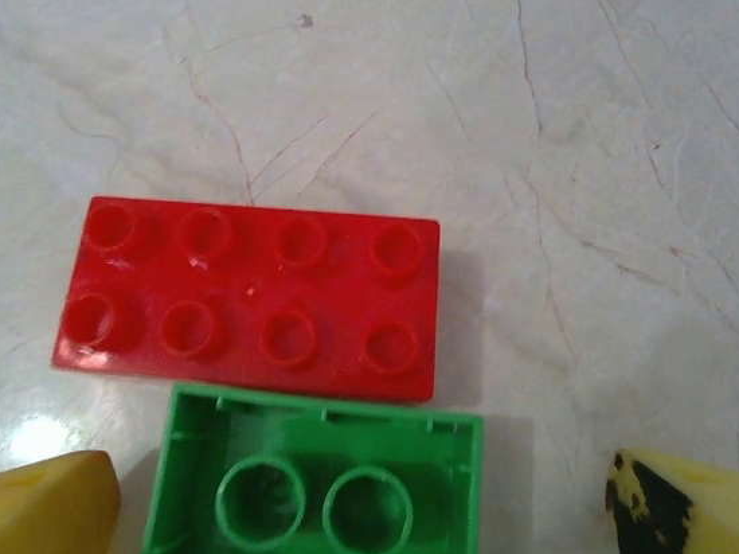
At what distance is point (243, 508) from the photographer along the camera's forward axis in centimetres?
8.1

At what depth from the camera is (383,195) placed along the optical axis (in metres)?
0.12

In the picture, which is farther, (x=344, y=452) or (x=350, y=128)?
(x=350, y=128)

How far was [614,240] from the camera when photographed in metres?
0.11

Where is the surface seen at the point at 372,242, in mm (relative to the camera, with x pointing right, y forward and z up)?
(1, 90, 6)

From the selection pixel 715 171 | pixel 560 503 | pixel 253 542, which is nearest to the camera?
pixel 253 542

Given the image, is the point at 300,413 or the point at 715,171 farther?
the point at 715,171

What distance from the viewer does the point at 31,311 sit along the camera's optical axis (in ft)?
0.35

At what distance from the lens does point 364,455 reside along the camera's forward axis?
9.4 centimetres

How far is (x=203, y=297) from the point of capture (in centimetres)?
8.8

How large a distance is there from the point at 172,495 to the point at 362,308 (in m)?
0.04

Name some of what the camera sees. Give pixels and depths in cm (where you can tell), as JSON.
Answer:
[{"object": "red brick", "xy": [254, 299], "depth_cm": 8.7}, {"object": "upturned green brick", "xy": [320, 507]}]

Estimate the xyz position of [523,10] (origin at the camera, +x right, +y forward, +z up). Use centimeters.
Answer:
(3.8, 13.0, 6.6)

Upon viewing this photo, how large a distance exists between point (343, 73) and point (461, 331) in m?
0.07

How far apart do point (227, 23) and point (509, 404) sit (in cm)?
10.9

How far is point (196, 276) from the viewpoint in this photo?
89mm

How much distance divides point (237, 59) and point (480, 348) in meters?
0.09

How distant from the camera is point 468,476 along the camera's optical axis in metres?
0.08
